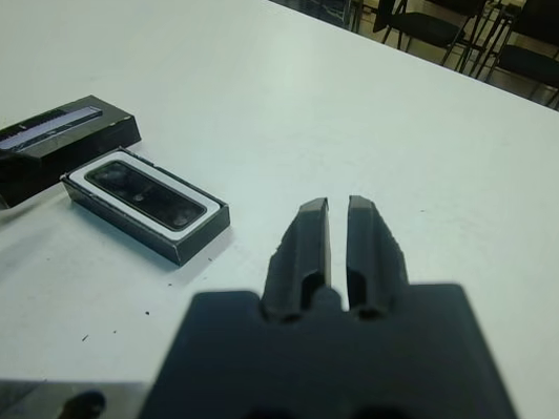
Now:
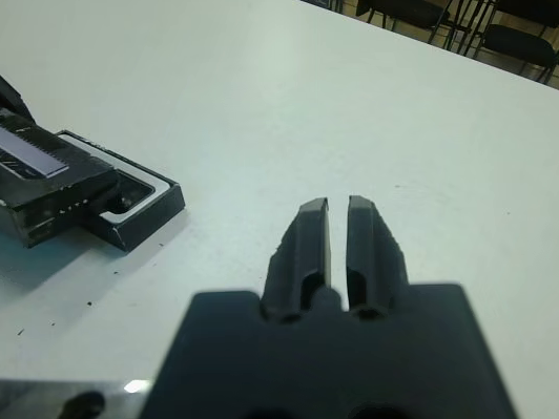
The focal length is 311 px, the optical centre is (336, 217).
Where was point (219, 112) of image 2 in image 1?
[256, 133]
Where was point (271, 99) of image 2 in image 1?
[303, 121]
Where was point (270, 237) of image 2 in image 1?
hidden
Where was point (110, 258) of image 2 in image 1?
[165, 271]
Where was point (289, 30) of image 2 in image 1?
[317, 53]
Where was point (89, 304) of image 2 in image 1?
[147, 313]
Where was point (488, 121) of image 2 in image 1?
[507, 148]
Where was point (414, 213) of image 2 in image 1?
[439, 238]
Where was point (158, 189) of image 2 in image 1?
[209, 209]
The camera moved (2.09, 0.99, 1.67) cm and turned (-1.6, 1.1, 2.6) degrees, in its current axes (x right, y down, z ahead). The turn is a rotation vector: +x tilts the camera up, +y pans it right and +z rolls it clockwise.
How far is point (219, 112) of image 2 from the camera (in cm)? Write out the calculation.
In image 1: (256, 133)
Lens distortion: small
Corrected for the turn = (256, 133) rotated by (1.6, -1.1, -2.6) degrees = (245, 127)
Shift in x = 245 - 219 = 26 px
Pixels from centre = 245 - 336 = -91 px
Depth = (focal length * move right - pixels from centre * move ahead) / shift = (311 * 2.09 - (-91) * 1.67) / 26 = (649.99 - (-151.97)) / 26 = 801.96 / 26 = 30.8 cm
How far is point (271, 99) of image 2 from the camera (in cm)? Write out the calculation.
In image 1: (303, 121)
Lens distortion: small
Corrected for the turn = (303, 121) rotated by (1.6, -1.1, -2.6) degrees = (292, 113)
Shift in x = 292 - 271 = 21 px
Pixels from centre = 292 - 336 = -44 px
Depth = (focal length * move right - pixels from centre * move ahead) / shift = (311 * 2.09 - (-44) * 1.67) / 21 = (649.99 - (-73.48)) / 21 = 723.47 / 21 = 34.5 cm
